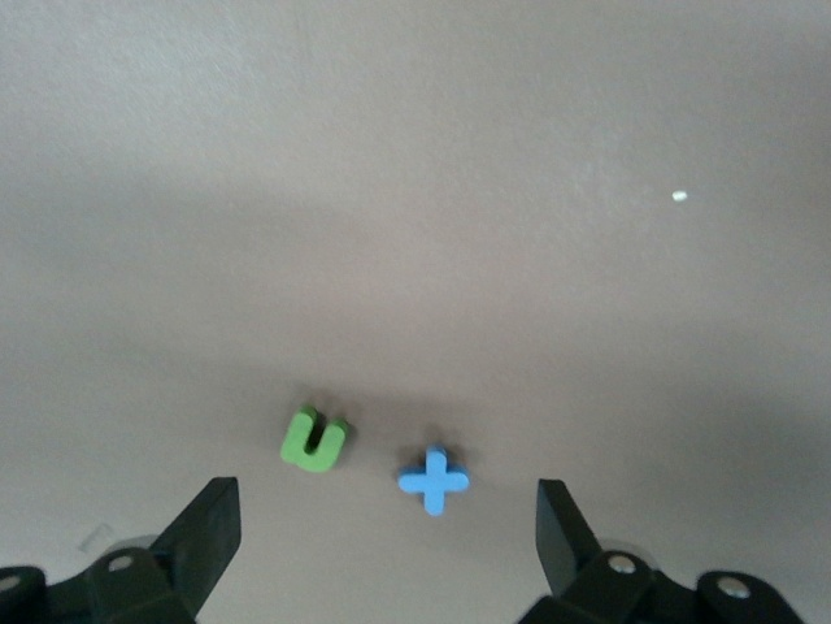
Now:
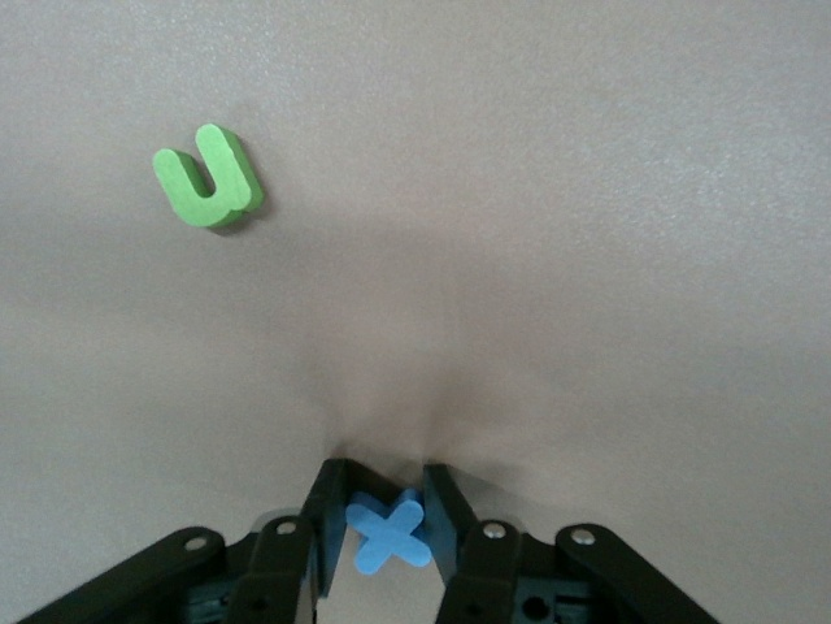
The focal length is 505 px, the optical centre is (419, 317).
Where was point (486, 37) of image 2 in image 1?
[468, 370]
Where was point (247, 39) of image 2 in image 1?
[316, 368]
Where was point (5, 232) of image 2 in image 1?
[146, 479]
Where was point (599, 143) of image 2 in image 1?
[536, 429]
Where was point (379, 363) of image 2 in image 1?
[404, 552]
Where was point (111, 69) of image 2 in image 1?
[223, 383]
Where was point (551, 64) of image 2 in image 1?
[507, 386]
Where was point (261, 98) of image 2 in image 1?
[325, 402]
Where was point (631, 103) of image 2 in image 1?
[555, 407]
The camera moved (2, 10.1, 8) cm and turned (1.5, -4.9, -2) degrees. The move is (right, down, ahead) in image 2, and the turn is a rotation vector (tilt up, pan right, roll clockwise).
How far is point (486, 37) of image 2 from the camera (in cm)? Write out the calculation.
In image 1: (468, 370)
Lens distortion: small
Without the rotation = (468, 370) rotated by (-1.5, 4.9, 2) degrees = (510, 387)
Disparity in y = 387 - 37 = 350 px
Pixels from centre = 387 - 317 = 70 px
Depth = (focal length * move down - pixels from centre * move ahead) / disparity = (505 * 10.1 - 70 * 8) / 350 = (5100.5 - 560) / 350 = 4540.5 / 350 = 13.0 cm
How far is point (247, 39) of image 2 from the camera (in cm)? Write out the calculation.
In image 1: (316, 368)
Lens distortion: small
Without the rotation = (316, 368) rotated by (-1.5, 4.9, 2) degrees = (358, 378)
Disparity in y = 378 - 39 = 339 px
Pixels from centre = 378 - 317 = 61 px
Depth = (focal length * move down - pixels from centre * move ahead) / disparity = (505 * 10.1 - 61 * 8) / 339 = (5100.5 - 488) / 339 = 4612.5 / 339 = 13.6 cm
